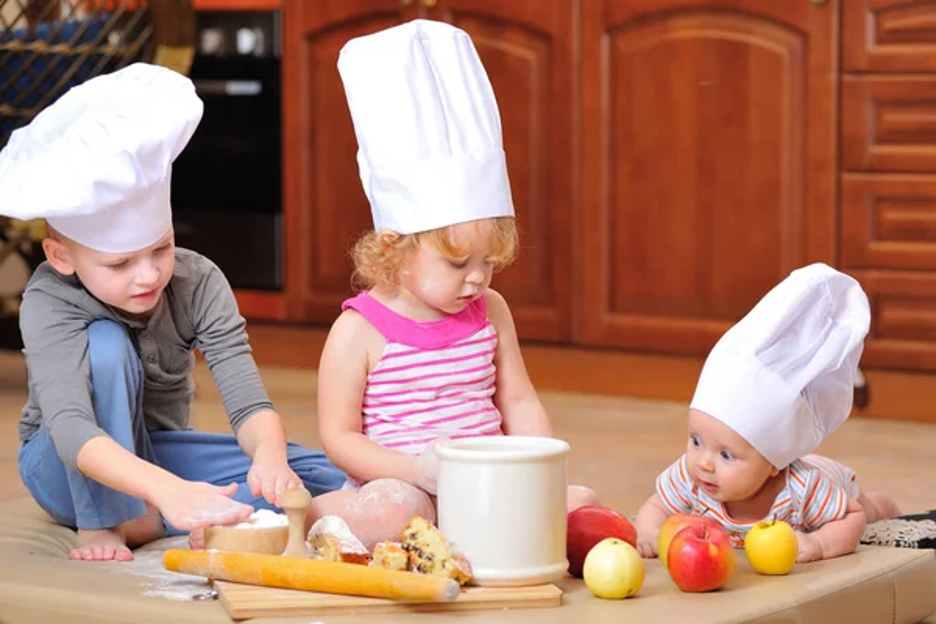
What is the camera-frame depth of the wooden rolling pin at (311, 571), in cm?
313.6
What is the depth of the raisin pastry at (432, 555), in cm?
315.3
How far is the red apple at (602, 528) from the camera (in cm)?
335.2
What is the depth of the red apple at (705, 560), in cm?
321.0
